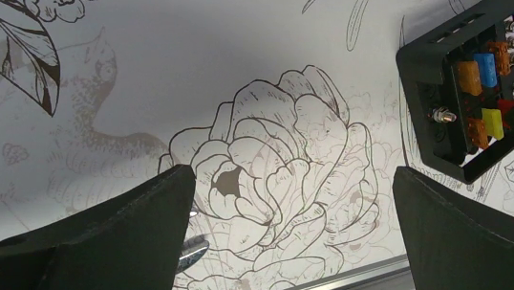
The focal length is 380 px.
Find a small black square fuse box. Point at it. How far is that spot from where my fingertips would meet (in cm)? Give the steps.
Where the fingertips would meet: at (280, 172), depth ≈ 15.0 cm
Small black square fuse box: at (460, 71), depth ≈ 20.1 cm
Forward = object depth − fingertip depth = 20.1 − 15.0 = 5.1 cm
Right of the fingertips ≈ 9.5 cm
Down from the fingertips ≈ -4.8 cm
Total distance = √(forward² + right² + down²) = √(5.1² + 9.5² + (-4.8)²) = 11.8 cm
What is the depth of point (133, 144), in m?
0.159
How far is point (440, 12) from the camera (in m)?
0.220
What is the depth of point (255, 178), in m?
0.191
